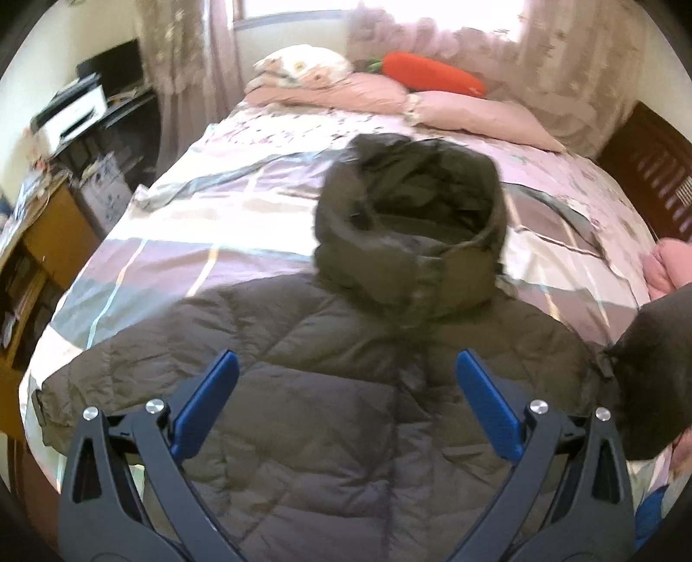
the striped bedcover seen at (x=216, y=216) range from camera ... 47 centimeters
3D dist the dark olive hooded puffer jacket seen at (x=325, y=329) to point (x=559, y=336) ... 36 centimeters
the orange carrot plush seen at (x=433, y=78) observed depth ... 83 centimeters
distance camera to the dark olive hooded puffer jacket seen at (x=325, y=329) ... 32 centimeters
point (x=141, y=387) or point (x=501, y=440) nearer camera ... point (x=501, y=440)
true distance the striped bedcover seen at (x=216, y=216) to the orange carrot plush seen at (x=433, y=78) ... 99 centimeters
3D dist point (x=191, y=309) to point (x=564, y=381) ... 54 centimeters
